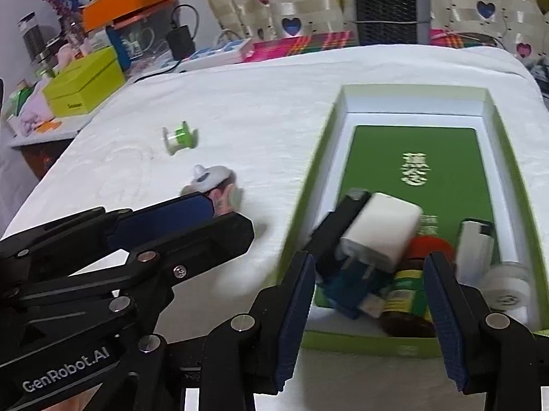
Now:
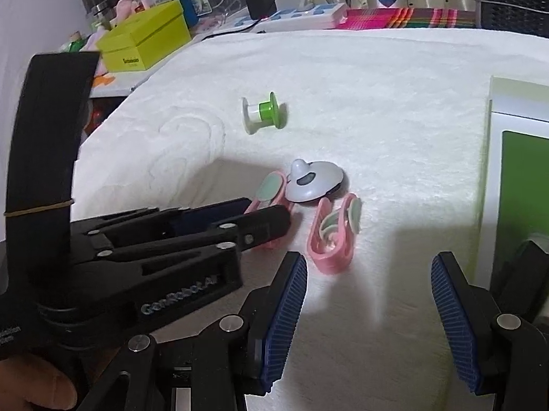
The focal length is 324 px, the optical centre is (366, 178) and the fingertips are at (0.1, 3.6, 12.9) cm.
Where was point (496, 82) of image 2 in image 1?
[345, 88]
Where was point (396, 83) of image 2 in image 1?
[279, 102]
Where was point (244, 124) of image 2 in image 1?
[166, 148]
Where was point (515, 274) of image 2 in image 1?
[332, 217]
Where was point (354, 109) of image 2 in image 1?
[246, 126]
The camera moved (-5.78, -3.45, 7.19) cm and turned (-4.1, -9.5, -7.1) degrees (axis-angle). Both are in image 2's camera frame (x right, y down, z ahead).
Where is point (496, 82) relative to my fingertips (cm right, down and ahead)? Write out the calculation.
Match in image 1: (345, 88)
Lens distortion: too large to triangulate
Estimated depth ≈ 23.0 cm
Right of the camera ≈ 10.2 cm
Down from the camera ≈ -7.5 cm
From the fingertips = (right, down, depth) − fingertips = (10.2, -7.5, 23.0) − (0.1, 3.6, 12.9) = (10.1, -11.1, 10.1) cm
Between the fingers? no
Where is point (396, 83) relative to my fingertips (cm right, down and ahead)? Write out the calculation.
Match in image 1: (279, 102)
Lens distortion: too large to triangulate
Estimated depth ≈ 30.3 cm
Right of the camera ≈ 2.9 cm
Down from the camera ≈ -9.2 cm
From the fingertips = (right, down, depth) − fingertips = (2.9, -9.2, 30.3) − (0.1, 3.6, 12.9) = (2.8, -12.8, 17.4) cm
Between the fingers? no
